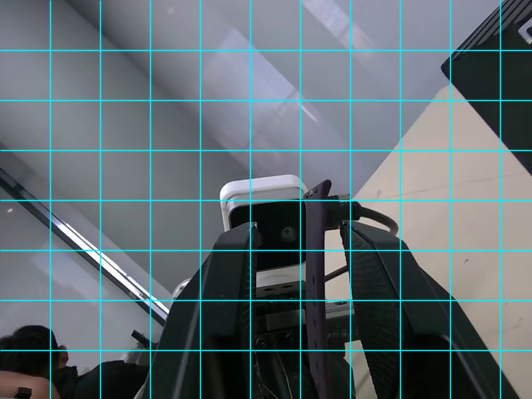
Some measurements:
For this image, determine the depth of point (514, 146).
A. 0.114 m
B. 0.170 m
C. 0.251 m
B. 0.170 m
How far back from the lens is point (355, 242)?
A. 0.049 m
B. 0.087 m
B. 0.087 m
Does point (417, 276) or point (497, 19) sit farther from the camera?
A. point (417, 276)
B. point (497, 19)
B. point (497, 19)
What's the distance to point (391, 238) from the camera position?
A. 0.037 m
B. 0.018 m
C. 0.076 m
C. 0.076 m
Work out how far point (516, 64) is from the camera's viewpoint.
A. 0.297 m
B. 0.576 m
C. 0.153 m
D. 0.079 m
C. 0.153 m
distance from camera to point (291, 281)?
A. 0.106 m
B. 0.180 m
B. 0.180 m
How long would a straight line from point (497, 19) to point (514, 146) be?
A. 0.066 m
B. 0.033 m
A. 0.066 m
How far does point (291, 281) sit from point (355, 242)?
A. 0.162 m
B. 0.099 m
B. 0.099 m
